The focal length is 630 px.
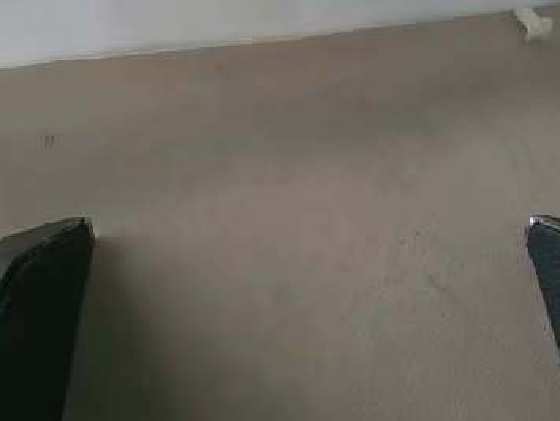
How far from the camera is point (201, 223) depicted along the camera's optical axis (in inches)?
4.24

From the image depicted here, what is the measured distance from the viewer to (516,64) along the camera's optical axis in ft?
0.473

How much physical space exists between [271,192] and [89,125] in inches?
1.38

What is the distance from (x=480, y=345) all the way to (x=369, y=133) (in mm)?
46

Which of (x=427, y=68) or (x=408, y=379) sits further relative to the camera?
(x=427, y=68)

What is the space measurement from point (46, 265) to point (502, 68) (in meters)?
0.109

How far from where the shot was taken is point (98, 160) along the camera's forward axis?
109 millimetres

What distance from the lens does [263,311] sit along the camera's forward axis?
100 mm

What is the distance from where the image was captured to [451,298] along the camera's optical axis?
0.106m

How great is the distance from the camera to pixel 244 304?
100 millimetres

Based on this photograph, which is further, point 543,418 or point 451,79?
point 451,79

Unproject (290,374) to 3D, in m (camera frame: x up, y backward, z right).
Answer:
(-0.024, -0.094, 0.001)

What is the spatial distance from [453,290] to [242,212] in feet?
0.124

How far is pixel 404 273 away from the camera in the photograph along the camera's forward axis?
108mm

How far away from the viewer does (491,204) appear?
0.119 m

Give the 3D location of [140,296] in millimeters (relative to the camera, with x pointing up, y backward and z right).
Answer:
(-13, -98, -22)

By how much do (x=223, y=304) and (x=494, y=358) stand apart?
0.043 metres

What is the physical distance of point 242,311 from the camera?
100mm

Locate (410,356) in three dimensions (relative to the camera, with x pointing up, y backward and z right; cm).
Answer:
(-2.3, -9.9, 2.0)

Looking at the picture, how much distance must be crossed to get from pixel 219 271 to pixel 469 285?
42 mm

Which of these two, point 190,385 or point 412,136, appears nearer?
point 190,385
